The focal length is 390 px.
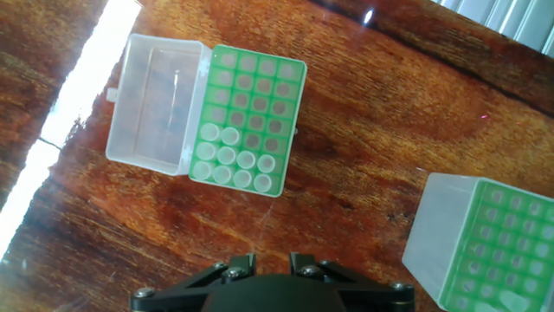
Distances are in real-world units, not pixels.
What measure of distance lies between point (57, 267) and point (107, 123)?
0.189m

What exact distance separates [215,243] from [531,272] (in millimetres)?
335

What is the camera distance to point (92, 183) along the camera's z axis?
0.485 metres

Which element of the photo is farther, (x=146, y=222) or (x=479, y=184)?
(x=146, y=222)

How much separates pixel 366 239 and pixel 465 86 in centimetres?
22.5

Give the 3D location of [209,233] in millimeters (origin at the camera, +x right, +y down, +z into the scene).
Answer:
(-87, 101, 487)

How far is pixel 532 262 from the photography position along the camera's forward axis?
1.160 feet

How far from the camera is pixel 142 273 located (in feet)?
1.601

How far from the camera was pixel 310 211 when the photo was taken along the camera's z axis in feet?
1.598

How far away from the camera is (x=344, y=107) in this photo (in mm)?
484

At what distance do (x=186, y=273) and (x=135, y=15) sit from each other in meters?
0.323

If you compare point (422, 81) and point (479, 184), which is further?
point (422, 81)

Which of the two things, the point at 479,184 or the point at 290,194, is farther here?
the point at 290,194

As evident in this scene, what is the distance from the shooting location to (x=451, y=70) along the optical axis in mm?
483

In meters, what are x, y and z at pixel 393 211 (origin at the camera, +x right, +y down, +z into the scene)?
(0.142, 0.074, 0.488)

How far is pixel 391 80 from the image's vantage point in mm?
483

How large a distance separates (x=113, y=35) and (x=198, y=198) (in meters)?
0.224

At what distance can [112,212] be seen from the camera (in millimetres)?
486

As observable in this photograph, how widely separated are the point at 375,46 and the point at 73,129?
385 mm

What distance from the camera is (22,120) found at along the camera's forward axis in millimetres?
482

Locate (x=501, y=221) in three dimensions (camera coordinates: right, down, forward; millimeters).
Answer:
(200, 62, 353)
